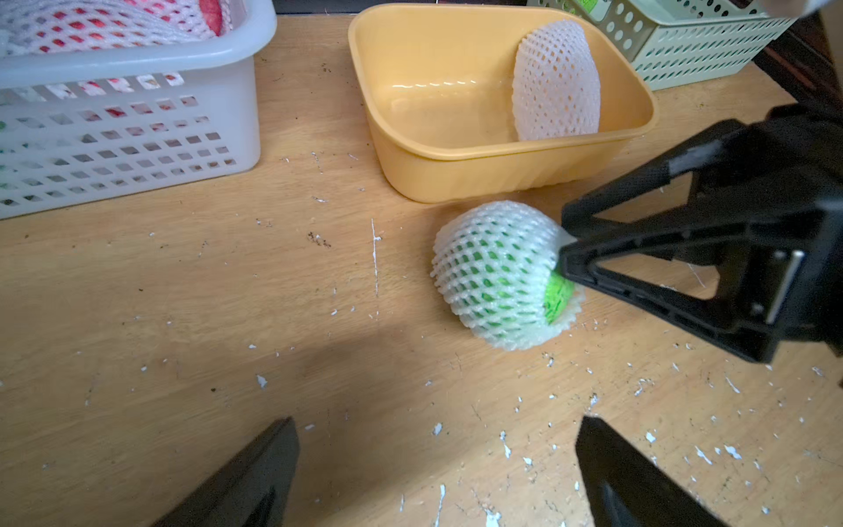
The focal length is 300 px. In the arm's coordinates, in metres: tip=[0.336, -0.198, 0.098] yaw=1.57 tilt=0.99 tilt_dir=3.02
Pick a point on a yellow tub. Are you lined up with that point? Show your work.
Yellow tub: pixel (434, 55)
Where the gripper would land if lowered straight down: (404, 438)
Offset right in the image ≈ 0.012 m
Offset up in the image ≈ 0.293 m
Image right, in the arm's axes = (cos(yaw), sin(yaw)) = (cos(1.57), sin(1.57)) = (0.001, 1.000)
Image up, in the arm's axes = (-sin(yaw), cos(yaw)) = (-1.000, 0.001)
Move = offset right × image right + offset up × image up = 0.012 × (0.001, 1.000) + 0.293 × (-1.000, 0.001) = (-0.293, 0.012) m
Goal = tip + move = (0.336, -0.198) + (-0.293, 0.012) = (0.043, -0.186) m
Length of the move = √((-0.293)² + 0.012²) = 0.293 m
Lined up (within 0.02 m)? 0.293 ≥ 0.02, so no
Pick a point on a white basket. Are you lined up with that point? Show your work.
White basket: pixel (86, 147)
Where the gripper would land if lowered straight down: (404, 438)
Offset right in the image ≈ -0.179 m
Offset up in the image ≈ 0.125 m
Image right, in the arm's axes = (cos(yaw), sin(yaw)) = (cos(1.57), sin(1.57)) = (0.001, 1.000)
Image up, in the arm's axes = (-sin(yaw), cos(yaw)) = (-1.000, 0.001)
Move = offset right × image right + offset up × image up = -0.179 × (0.001, 1.000) + 0.125 × (-1.000, 0.001) = (-0.125, -0.179) m
Goal = tip + move = (0.336, -0.198) + (-0.125, -0.179) = (0.211, -0.377) m
Length of the move = √((-0.125)² + (-0.179)²) = 0.218 m
Lined up (within 0.02 m)? 0.218 ≥ 0.02, so no
